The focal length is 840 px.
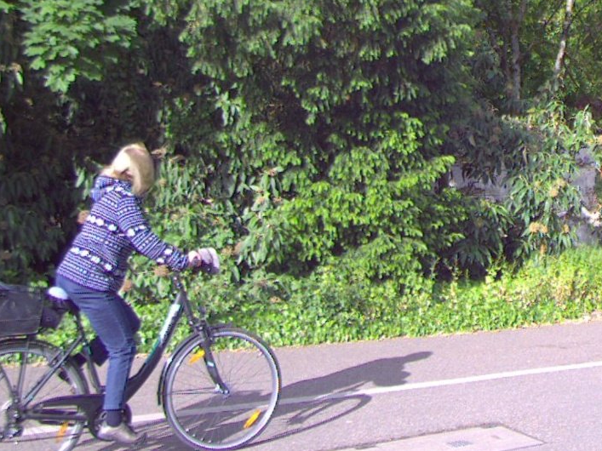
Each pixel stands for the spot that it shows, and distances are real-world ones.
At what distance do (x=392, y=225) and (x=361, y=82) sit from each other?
62.7 inches

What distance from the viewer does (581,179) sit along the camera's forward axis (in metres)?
16.9

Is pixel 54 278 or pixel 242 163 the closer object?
pixel 54 278

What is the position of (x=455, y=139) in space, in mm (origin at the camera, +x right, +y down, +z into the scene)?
(2017, -1059, 10644)

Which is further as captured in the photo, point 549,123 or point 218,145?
point 549,123

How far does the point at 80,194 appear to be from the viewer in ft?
15.3

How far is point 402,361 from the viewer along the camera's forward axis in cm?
708

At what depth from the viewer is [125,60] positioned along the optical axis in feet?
32.7

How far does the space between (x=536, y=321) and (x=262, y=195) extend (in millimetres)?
3275

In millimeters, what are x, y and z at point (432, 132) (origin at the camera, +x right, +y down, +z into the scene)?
(1518, -1027, 9456)

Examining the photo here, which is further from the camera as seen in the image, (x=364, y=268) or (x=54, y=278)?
(x=364, y=268)

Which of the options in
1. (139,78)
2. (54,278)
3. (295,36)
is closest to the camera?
(54,278)

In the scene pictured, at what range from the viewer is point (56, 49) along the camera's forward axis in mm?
7686

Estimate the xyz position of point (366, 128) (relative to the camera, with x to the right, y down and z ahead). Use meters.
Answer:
(0.72, -0.99, 8.87)

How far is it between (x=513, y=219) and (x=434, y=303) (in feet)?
8.82

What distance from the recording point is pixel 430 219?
9312 millimetres

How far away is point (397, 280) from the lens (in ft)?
29.2

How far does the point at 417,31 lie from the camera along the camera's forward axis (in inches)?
319

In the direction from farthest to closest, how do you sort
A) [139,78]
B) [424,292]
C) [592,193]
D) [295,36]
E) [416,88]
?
[592,193] → [139,78] → [424,292] → [416,88] → [295,36]

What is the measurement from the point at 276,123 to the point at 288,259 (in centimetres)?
144

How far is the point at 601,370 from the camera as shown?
676 cm

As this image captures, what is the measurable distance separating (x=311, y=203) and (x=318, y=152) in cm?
65

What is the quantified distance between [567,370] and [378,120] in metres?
3.33
